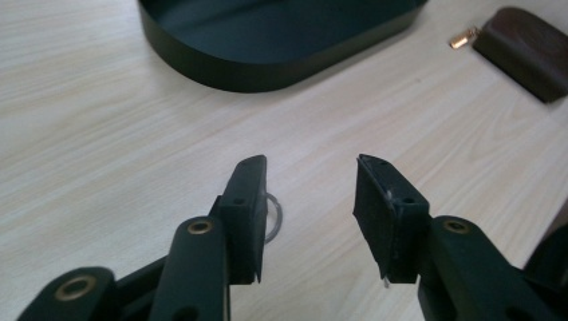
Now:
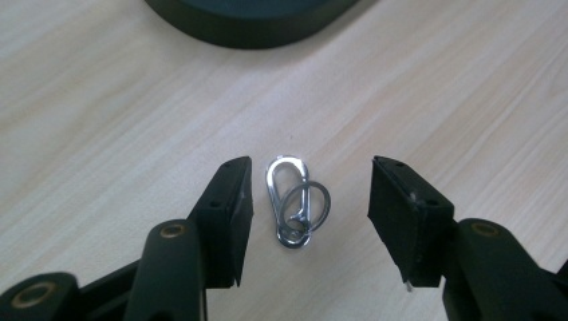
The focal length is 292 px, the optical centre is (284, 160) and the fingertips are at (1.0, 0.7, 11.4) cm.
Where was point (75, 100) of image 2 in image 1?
[68, 105]
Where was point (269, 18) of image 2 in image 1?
[248, 63]
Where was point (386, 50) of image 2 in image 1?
[340, 107]
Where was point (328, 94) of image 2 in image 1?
[290, 132]
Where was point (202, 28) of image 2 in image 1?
[194, 68]
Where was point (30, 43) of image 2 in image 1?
[44, 58]
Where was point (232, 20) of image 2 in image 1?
[218, 61]
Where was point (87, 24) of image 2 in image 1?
[98, 53]
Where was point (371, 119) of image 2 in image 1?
[325, 156]
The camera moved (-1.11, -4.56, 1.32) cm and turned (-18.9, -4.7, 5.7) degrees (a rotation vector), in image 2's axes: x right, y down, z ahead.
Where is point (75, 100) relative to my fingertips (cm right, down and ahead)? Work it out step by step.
In image 1: (68, 105)
Lens distortion: small
Corrected for the turn = (68, 105) rotated by (18.9, 4.7, -5.7) degrees = (73, 25)
Disparity in y = 25 - 100 = -75 px
Pixels from centre = 25 - 160 = -135 px
Depth = (focal length * move down - pixels from centre * move ahead) / disparity = (292 * (-4.56) - (-135) * 1.32) / (-75) = (-1331.52 - (-178.2)) / (-75) = -1153.32 / (-75) = 15.4 cm
Right of the camera: about -11.2 cm
Down from the camera: about -3.2 cm
From the fingertips = (right, down, depth) - fingertips = (-11.2, -3.2, 15.4) - (1.0, 0.7, 11.4) = (-12.2, -3.9, 4.0) cm
Between the fingers? no
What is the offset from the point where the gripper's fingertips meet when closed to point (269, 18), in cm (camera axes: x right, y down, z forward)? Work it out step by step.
In image 1: (248, 63)
Lens distortion: small
Corrected for the turn = (248, 63) rotated by (18.9, 4.7, -5.7) degrees = (251, -57)
Disparity in y = -57 - 18 = -75 px
Pixels from centre = -57 - 160 = -217 px
Depth = (focal length * move down - pixels from centre * move ahead) / disparity = (292 * (-4.56) - (-217) * 1.32) / (-75) = (-1331.52 - (-286.44)) / (-75) = -1045.08 / (-75) = 13.9 cm
Right of the camera = (x - centre x) * depth / focal length = (269 - 284) * 13.9 / 292 = -0.7 cm
Down from the camera = (y - centre y) * depth / focal length = (18 - 160) * 13.9 / 292 = -6.8 cm
From the fingertips = (right, down, depth) - fingertips = (-0.7, -6.8, 13.9) - (1.0, 0.7, 11.4) = (-1.7, -7.5, 2.5) cm
Between the fingers? no
